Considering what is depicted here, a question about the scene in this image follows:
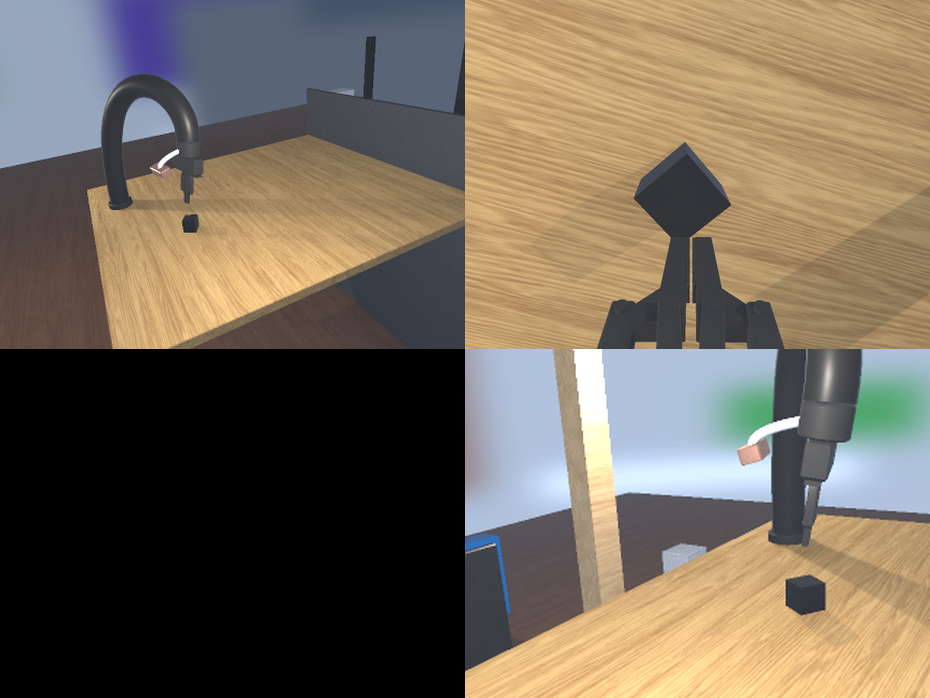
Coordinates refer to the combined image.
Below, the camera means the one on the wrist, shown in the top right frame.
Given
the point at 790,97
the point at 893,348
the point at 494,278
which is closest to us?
the point at 790,97

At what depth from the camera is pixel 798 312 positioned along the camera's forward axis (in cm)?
26.8

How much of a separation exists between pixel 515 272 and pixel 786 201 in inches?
8.54

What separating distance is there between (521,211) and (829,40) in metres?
0.248

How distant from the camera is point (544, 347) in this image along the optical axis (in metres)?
0.260

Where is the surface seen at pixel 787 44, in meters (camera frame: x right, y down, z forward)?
(0.060, -0.087, 0.210)

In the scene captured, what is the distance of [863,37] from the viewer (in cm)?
21.3

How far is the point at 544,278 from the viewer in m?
0.244

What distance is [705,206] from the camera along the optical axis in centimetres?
19.2

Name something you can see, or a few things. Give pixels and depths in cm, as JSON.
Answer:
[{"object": "block", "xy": [681, 193], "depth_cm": 18.8}]

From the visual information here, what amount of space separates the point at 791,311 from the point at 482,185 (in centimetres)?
26.2

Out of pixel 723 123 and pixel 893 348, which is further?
pixel 893 348

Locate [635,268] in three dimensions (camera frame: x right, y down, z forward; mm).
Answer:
(-49, 74, 247)

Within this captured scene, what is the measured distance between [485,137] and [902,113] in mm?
294

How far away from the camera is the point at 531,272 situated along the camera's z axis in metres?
0.241

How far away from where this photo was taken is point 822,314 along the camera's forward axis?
10.62 inches

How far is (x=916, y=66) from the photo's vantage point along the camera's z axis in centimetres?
22.0
